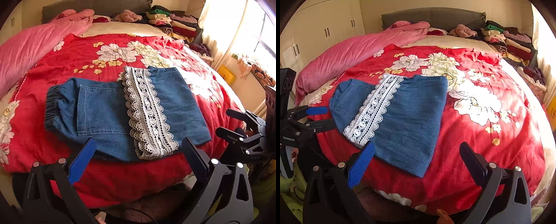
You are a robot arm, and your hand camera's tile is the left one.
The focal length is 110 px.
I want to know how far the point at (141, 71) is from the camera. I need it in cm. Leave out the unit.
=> 24.9
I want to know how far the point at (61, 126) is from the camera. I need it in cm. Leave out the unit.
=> 12.7
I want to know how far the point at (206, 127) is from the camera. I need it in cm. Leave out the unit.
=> 22.0
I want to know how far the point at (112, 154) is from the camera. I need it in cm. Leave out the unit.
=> 14.0
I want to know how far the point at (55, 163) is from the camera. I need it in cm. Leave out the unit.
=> 5.9
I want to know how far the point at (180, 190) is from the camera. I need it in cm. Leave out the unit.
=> 31.2
